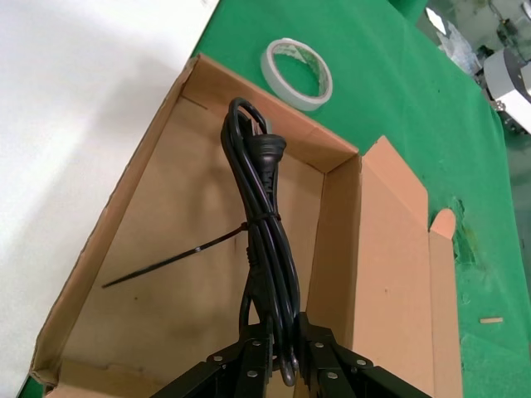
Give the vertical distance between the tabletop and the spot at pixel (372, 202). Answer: approximately 4.5 centimeters
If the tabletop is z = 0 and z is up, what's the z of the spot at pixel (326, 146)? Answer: approximately 3.4 centimeters
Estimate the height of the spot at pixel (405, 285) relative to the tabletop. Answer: approximately 2.3 centimeters
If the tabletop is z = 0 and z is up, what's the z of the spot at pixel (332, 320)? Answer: approximately 2.9 centimeters
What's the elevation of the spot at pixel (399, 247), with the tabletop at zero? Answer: approximately 2.8 centimeters
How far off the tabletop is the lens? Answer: approximately 24.2 centimeters
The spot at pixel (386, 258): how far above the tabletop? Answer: approximately 3.5 centimeters
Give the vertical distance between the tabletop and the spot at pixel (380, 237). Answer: approximately 3.9 centimeters
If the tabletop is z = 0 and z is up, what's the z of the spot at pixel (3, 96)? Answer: approximately 0.0 centimeters
